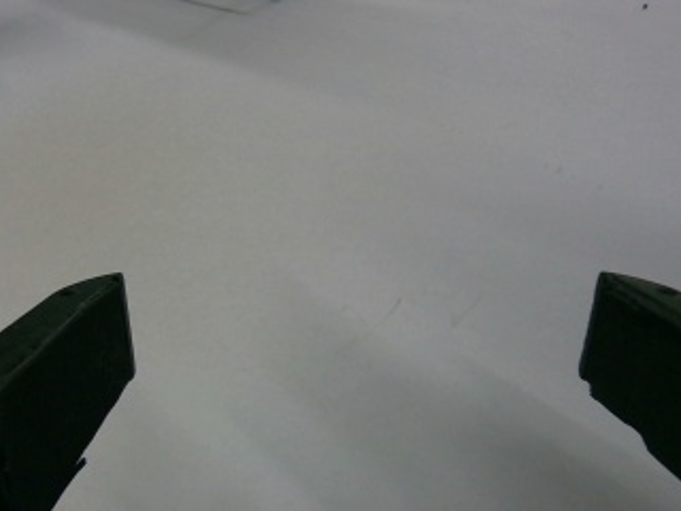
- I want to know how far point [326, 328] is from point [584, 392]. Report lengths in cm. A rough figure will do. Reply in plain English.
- distance from point [326, 328] to point [584, 392] is roughly 7 cm
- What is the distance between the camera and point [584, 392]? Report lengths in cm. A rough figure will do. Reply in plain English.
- Looking through the camera, point [584, 392] is about 13 cm away.
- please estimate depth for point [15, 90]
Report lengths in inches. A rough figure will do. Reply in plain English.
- Relative to the camera, point [15, 90] sits at a depth of 12 in.
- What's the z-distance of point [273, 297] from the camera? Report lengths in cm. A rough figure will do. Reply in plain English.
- From where the picture was taken, point [273, 297] is about 16 cm away.
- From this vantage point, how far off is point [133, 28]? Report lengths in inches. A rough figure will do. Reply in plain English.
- Point [133, 28] has a depth from the camera of 13 in.
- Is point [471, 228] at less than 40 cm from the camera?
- yes
